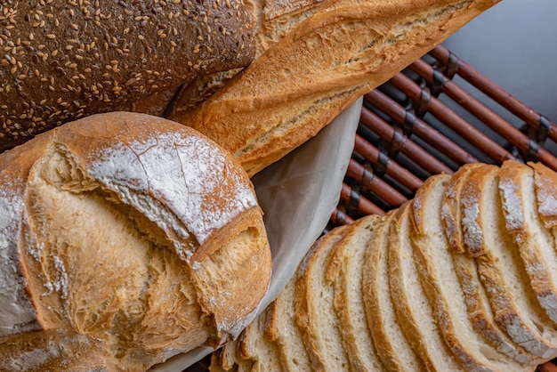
**Estimate the distance between the camera and the bread slice @ <472, 272>. A rough figure will do. Spell it out.**
Fifty-seven centimetres

**Estimate the distance that separates the spot at pixel <383, 283> and the bread slice @ <472, 272>. A rough figure will do. Spell it out.**
Five centimetres

**Need the closer of the spot at pixel <483, 247> and the spot at pixel <4, 202> to the camera.**
The spot at pixel <4, 202>

**Are the camera and the spot at pixel <383, 283> less than 80 centimetres apart? Yes or no?**
Yes

**Estimate the camera's range to the spot at pixel <517, 275>. A rough figure will do. Spell it out.**
Fifty-seven centimetres

**What is the Euclidean distance between the spot at pixel <517, 275> and the spot at pixel <4, 202>? A rough figure will do. Spell it out.**
Thirty centimetres

